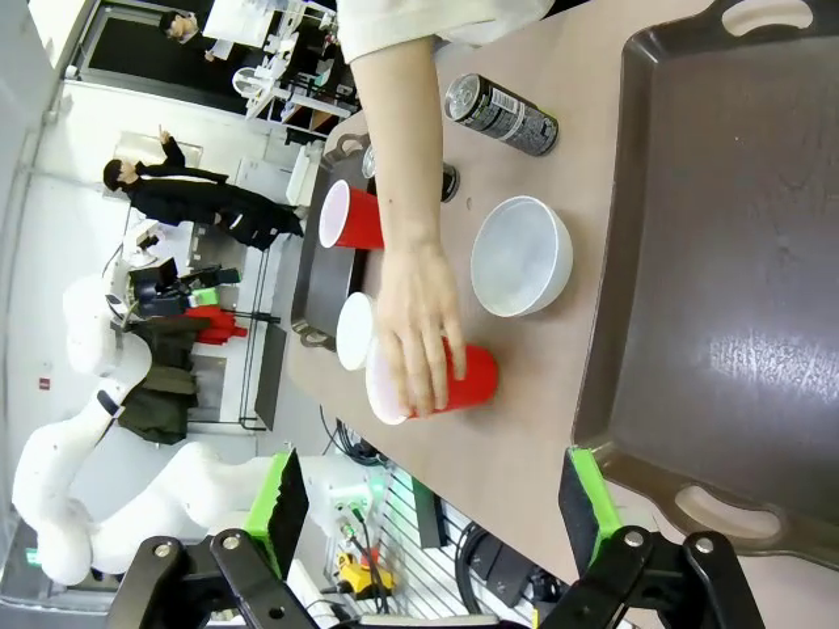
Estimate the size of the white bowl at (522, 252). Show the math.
Actual size ~ 11.2 cm
Opposite edges: (521, 197), (521, 315)
Size in the image = 315 - 197 = 118 px
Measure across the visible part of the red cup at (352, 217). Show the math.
Actual size ~ 7.8 cm
Opposite edges: (350, 247), (354, 189)
Size in the image = sqrt((354 - 350)**2 + (247 - 189)**2) = 58 px
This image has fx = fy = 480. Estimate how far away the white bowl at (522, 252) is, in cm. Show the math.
Depth = focal length * actual size / size in the image = 480 * 11.2 / 118 = 45.6 cm
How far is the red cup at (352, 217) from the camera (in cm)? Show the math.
Depth = focal length * actual size / size in the image = 480 * 7.8 / 58 = 64.6 cm
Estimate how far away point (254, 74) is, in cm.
256.2
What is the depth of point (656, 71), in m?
0.348
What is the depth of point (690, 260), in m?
0.320
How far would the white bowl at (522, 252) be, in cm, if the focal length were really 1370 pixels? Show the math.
Depth = focal length * actual size / size in the image = 1370 * 11.2 / 118 = 130.0 cm
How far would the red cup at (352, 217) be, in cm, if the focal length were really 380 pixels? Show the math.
Depth = focal length * actual size / size in the image = 380 * 7.8 / 58 = 51.1 cm
